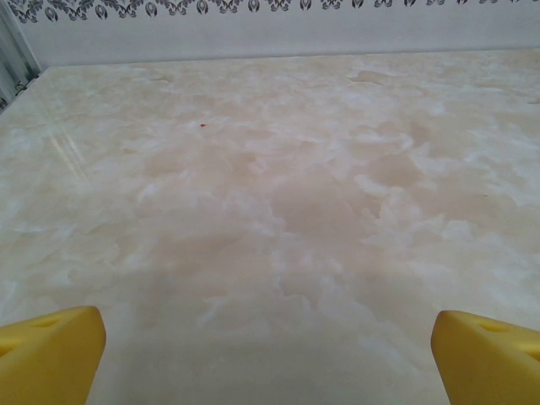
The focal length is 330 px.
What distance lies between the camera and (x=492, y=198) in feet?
0.71

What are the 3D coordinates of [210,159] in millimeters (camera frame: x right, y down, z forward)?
(-42, -36, 259)

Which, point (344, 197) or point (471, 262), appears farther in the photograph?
point (344, 197)

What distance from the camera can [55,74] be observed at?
0.38m

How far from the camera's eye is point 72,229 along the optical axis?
0.21 metres

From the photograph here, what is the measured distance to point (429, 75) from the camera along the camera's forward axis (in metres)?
0.34

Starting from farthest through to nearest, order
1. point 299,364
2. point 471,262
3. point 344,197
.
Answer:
point 344,197, point 471,262, point 299,364

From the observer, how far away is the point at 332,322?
6.53 inches

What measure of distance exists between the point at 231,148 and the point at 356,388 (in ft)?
0.61

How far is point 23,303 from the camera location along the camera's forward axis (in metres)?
0.18

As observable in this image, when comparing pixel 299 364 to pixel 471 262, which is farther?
pixel 471 262

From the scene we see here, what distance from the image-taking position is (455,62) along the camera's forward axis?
355 millimetres

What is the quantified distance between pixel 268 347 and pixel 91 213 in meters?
0.15

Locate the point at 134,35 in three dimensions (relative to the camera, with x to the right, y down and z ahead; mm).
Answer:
(-159, -209, 404)

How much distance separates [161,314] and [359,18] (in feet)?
1.28

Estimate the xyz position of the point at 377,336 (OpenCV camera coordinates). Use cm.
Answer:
(5.5, 6.4, 16.0)

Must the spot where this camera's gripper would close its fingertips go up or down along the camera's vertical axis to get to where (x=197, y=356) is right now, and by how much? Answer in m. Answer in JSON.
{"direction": "down", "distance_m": 0.038}

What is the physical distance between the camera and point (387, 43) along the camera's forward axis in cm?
40.8

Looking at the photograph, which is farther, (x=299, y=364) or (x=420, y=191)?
(x=420, y=191)

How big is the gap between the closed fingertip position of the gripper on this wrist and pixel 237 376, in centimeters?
7.3

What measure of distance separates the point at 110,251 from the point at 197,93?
0.19m

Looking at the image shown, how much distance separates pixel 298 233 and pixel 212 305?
0.07 meters

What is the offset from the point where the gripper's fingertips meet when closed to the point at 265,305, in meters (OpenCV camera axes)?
(0.000, 0.018, 0.080)

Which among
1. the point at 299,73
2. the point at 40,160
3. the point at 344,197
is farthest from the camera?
the point at 299,73

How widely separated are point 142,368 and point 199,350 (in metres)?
0.03

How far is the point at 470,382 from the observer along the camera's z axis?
78 mm

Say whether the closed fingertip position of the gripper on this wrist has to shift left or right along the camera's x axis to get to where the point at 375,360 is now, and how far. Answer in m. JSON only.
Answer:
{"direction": "right", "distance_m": 0.051}
